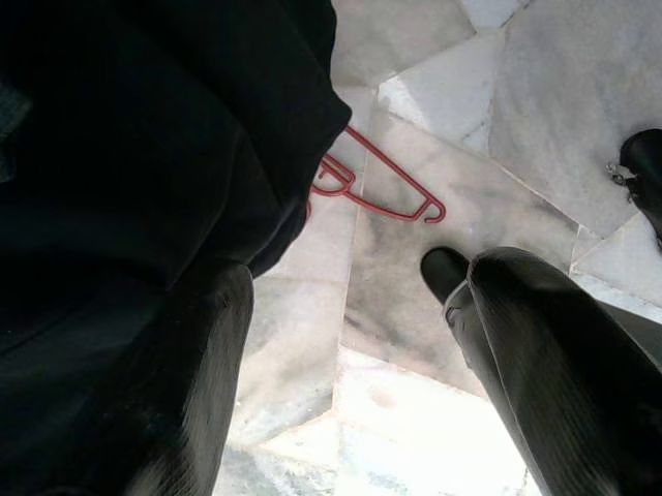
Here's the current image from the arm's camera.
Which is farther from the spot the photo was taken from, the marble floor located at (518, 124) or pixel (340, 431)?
Pixel (340, 431) lies farther out.
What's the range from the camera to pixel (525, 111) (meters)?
Close to 0.578 m.
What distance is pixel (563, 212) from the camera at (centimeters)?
Roughly 58.5 cm.
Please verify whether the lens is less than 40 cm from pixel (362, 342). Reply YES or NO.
NO.
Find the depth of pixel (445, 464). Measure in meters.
0.654 m from the camera.
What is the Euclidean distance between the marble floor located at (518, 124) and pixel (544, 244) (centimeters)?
They're about 17.4 cm apart.
